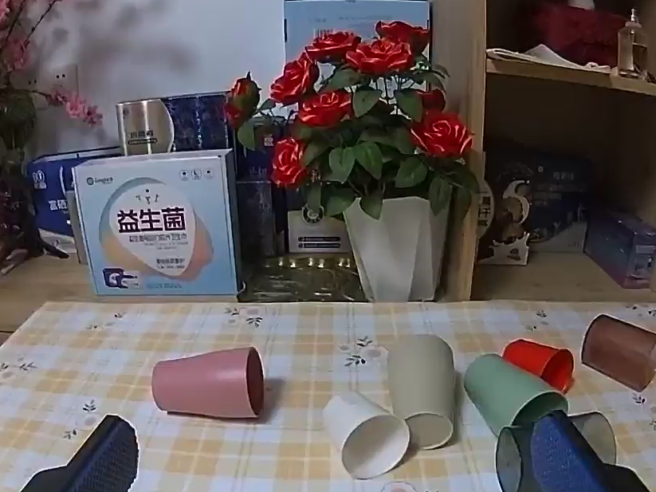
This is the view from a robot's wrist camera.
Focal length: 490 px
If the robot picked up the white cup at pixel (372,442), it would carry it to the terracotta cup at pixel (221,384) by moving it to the left in the frame.
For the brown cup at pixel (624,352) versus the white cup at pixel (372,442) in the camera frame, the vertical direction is up.
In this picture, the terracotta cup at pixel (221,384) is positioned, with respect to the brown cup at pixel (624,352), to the left.
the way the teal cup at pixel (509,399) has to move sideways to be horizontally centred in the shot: left.
